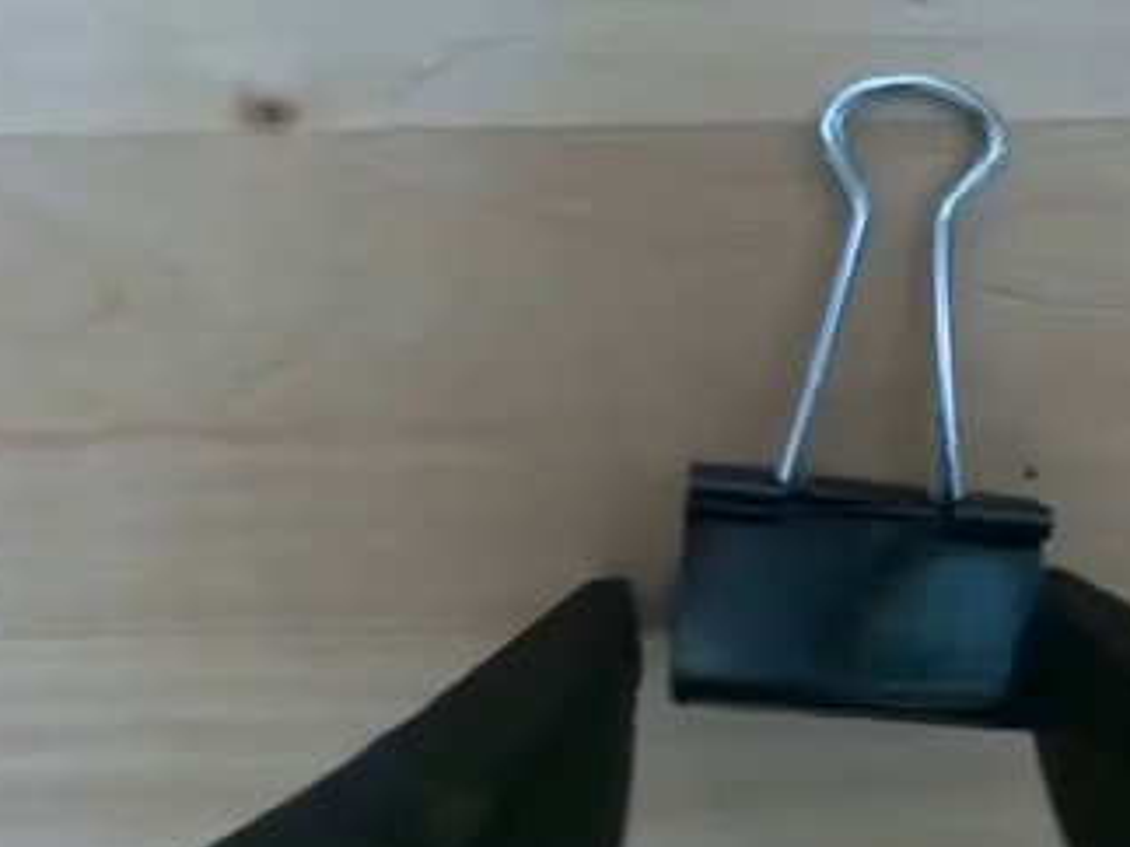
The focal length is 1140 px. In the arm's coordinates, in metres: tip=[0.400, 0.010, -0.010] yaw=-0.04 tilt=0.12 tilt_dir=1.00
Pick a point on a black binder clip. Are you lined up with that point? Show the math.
Black binder clip: at (855, 586)
Where the gripper would land: (817, 611)
Gap right in the image ≈ 0.001 m
Gap up in the image ≈ 0.007 m
Image right, in the arm's axes = (cos(yaw), sin(yaw)) = (cos(-0.04), sin(-0.04)) = (0.999, -0.040)
Image up, in the arm's axes = (-sin(yaw), cos(yaw)) = (0.040, 0.999)
Move = gap right · image right + gap up · image up = 0.001 · (0.999, -0.040) + 0.007 · (0.040, 0.999) = (0.001, 0.007) m
New position = tip + move = (0.400, 0.010) + (0.001, 0.007) = (0.401, 0.017) m
Length of the move = √(0.001² + 0.007²) = 0.007 m
Lined up (within 0.02 m)? 0.007 < 0.02, so yes
